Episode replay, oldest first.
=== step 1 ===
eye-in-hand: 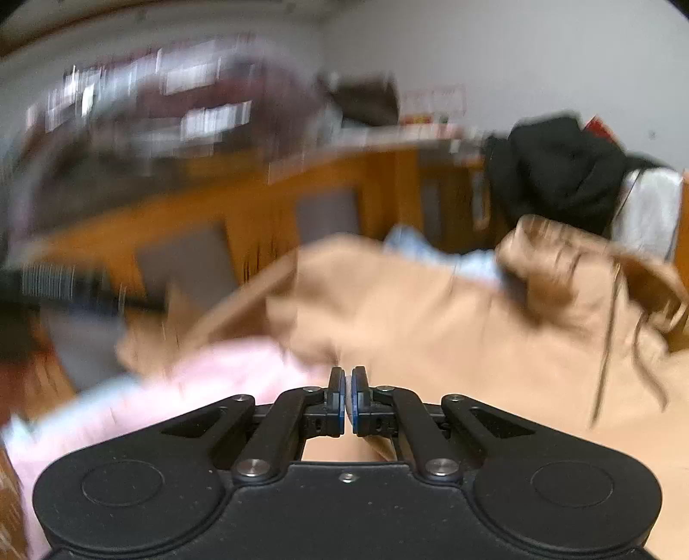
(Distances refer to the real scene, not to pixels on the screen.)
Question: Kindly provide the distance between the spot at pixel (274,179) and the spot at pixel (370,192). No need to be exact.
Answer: 211mm

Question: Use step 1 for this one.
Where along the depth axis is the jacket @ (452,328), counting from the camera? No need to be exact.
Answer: Its depth is about 406mm.

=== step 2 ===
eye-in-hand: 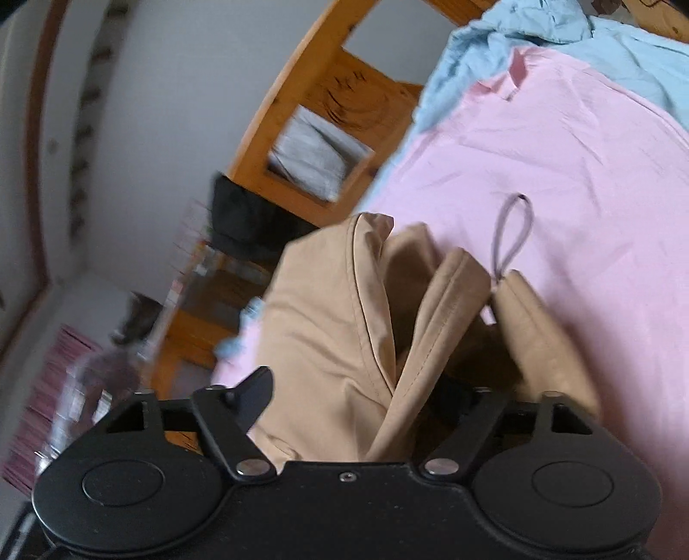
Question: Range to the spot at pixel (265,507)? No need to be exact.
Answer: About 46mm from the camera.

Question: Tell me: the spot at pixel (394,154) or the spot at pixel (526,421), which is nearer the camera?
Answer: Closer: the spot at pixel (526,421)

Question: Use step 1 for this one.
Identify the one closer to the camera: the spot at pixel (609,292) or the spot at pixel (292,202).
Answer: That's the spot at pixel (609,292).

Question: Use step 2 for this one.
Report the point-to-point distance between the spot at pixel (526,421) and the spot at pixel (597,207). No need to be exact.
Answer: About 165mm.

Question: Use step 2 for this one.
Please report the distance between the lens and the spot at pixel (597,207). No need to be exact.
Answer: About 157mm from the camera.

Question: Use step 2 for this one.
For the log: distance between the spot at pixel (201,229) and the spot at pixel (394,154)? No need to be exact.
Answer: I'd say 2454mm.

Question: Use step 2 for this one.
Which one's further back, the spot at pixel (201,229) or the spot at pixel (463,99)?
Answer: The spot at pixel (201,229) is deeper.

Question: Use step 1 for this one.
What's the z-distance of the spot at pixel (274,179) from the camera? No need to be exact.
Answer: Maybe 511mm.

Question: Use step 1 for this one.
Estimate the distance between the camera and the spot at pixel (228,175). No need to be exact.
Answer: That's 442mm.

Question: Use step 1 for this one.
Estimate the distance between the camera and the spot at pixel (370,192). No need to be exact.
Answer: Roughly 637mm from the viewpoint.

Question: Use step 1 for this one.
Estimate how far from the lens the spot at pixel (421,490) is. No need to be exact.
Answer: 51mm, roughly.

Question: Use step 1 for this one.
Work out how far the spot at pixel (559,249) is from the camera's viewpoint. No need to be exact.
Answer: It's about 376mm away.

